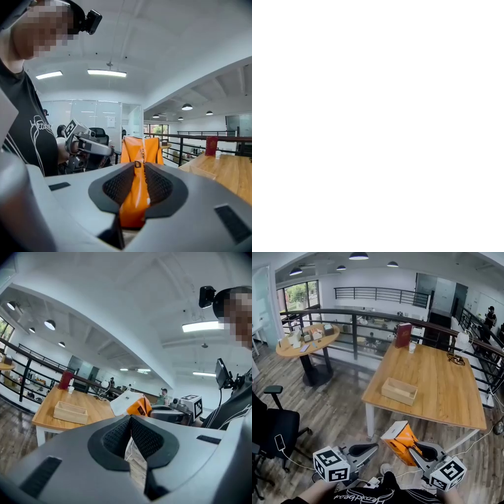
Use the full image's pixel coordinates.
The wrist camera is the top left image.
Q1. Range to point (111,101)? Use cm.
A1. It's about 335.0 centimetres away.

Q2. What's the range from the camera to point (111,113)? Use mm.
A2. The camera is 3334 millimetres from point (111,113).

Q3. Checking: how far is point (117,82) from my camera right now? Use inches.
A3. Around 130.9 inches.

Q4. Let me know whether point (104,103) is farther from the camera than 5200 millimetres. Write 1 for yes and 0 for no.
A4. 0

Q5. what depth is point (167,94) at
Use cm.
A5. About 197.0 centimetres.

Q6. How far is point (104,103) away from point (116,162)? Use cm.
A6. 275.3 centimetres or so.

